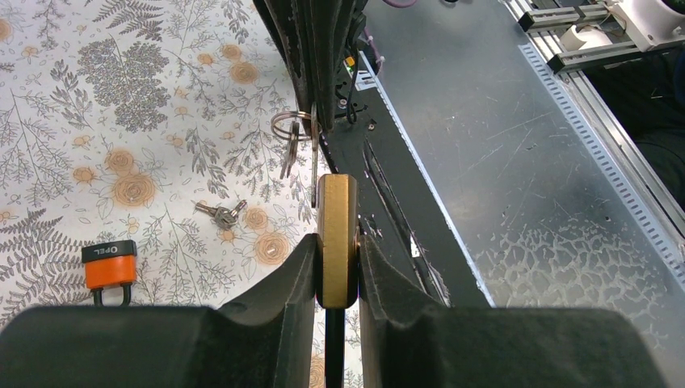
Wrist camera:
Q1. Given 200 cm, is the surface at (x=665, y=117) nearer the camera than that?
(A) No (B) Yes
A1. (B) Yes

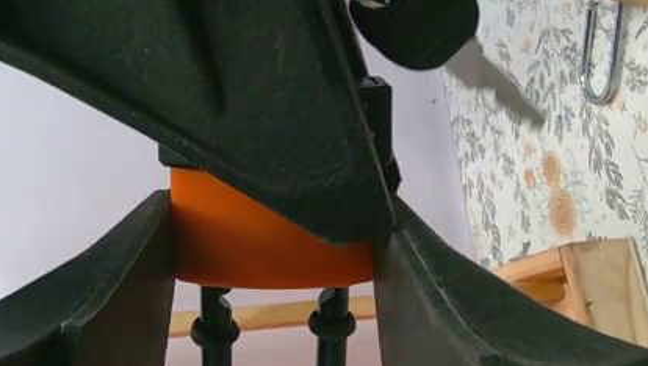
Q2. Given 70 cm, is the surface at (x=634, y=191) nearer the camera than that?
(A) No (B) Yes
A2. (B) Yes

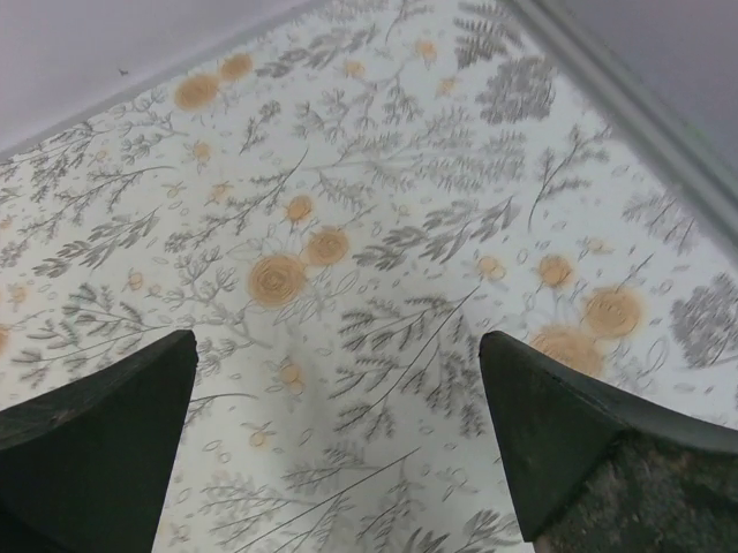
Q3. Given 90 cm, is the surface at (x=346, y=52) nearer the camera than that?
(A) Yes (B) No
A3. (A) Yes

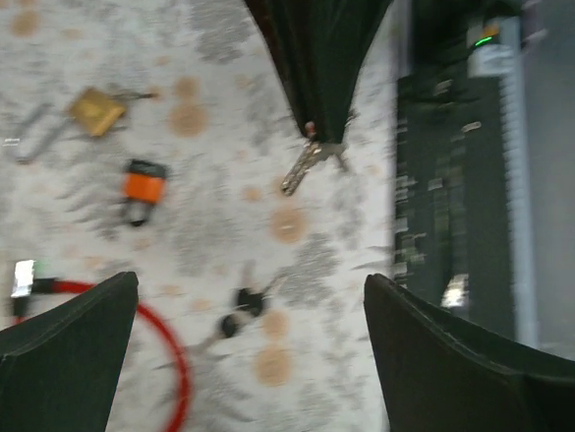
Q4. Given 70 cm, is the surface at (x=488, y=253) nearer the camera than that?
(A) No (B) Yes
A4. (B) Yes

